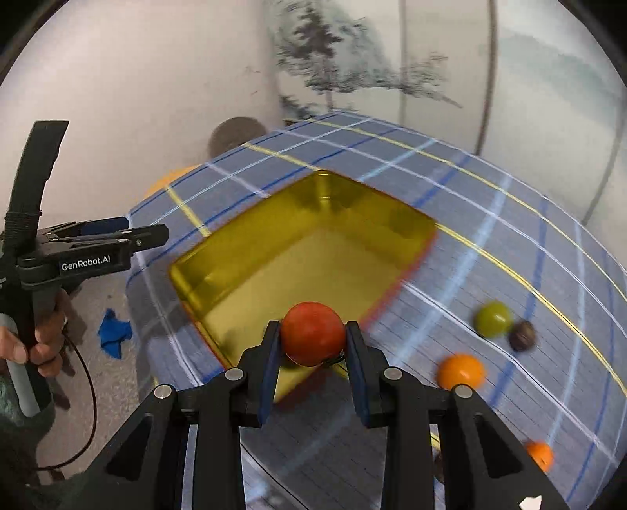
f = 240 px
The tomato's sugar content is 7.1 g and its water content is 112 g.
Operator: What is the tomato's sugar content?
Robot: The tomato's sugar content is 7.1 g.
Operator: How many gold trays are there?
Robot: Just one
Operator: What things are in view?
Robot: Tomato, gold tray, small fruits, checked tablecloth, grippers, hand, blue scrap
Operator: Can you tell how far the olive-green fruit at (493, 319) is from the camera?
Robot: around 6.6 in
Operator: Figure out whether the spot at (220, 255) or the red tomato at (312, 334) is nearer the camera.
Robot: the red tomato
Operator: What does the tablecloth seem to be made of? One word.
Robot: Fabric
